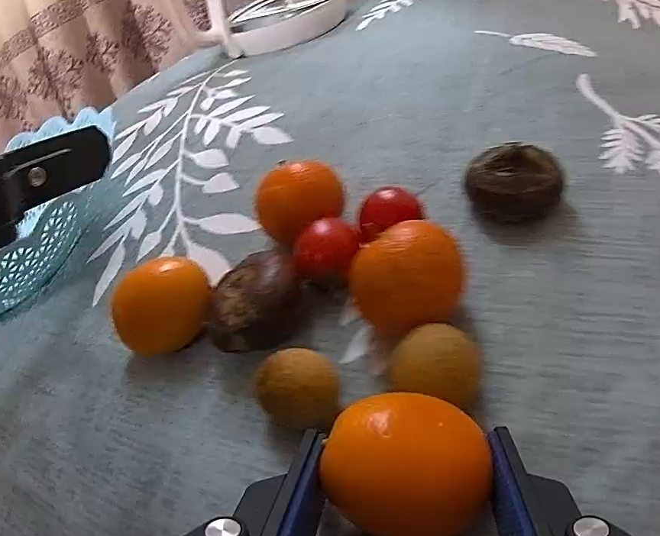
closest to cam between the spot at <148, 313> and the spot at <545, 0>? the spot at <148, 313>
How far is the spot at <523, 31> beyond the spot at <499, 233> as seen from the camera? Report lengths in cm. around 15.6 cm
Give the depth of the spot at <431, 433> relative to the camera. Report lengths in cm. around 9.6 cm
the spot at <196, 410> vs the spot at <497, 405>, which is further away the spot at <196, 410>
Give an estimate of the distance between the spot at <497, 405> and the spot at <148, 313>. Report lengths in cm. around 12.9 cm
